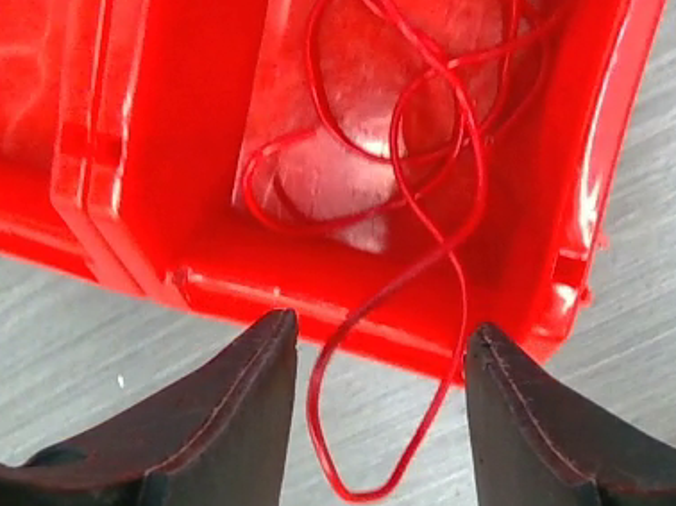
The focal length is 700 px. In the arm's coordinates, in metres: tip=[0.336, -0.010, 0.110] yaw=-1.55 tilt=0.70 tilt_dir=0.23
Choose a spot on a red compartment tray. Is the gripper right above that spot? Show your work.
Red compartment tray: at (8, 36)
Going straight down, the gripper lands at: (430, 251)
Error right in the picture ≈ -0.150 m
Error up in the picture ≈ 0.073 m
Picture right, in the arm's axes = (cos(yaw), sin(yaw)) = (cos(-1.55), sin(-1.55)) = (0.021, -1.000)
Picture up, in the arm's axes = (-sin(yaw), cos(yaw)) = (1.000, 0.021)
Move = error right · picture right + error up · picture up = -0.150 · (0.021, -1.000) + 0.073 · (1.000, 0.021) = (0.070, 0.152) m
Goal = tip + move = (0.336, -0.010) + (0.070, 0.152) = (0.406, 0.142) m
Distance to move = √(0.070² + 0.152²) = 0.167 m
Lined up (within 0.02 m)? 0.167 ≥ 0.02, so no
